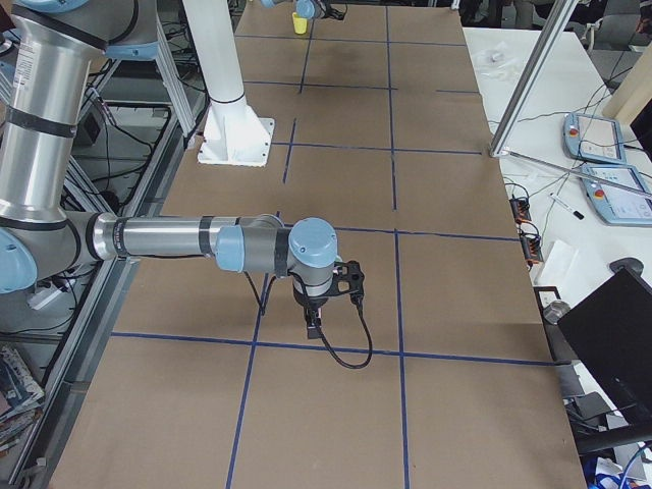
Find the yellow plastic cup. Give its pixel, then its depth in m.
(300, 23), 1.913 m
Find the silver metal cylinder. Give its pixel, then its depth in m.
(552, 313), 1.082 m
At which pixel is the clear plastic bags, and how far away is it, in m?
(495, 64), 1.954 m
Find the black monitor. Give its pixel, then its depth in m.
(611, 327), 0.821 m
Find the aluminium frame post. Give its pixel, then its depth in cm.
(558, 17), 101.5 cm
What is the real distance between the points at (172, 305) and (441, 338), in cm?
76.8
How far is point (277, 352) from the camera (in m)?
1.01
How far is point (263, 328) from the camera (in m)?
1.05
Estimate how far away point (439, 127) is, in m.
1.55
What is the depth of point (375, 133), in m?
1.52
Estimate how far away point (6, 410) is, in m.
1.47
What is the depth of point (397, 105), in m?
1.64
